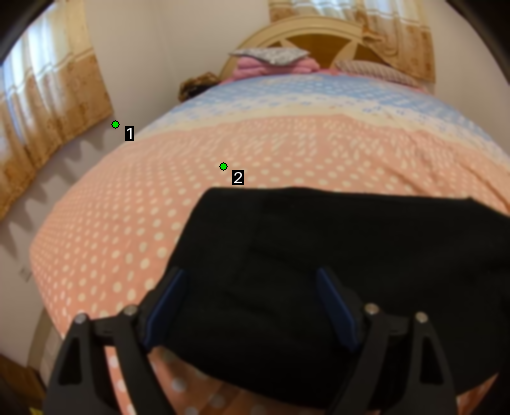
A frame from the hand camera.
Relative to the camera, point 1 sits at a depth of 108cm.
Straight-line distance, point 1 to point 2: 142cm.
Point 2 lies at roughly 23cm from the camera.
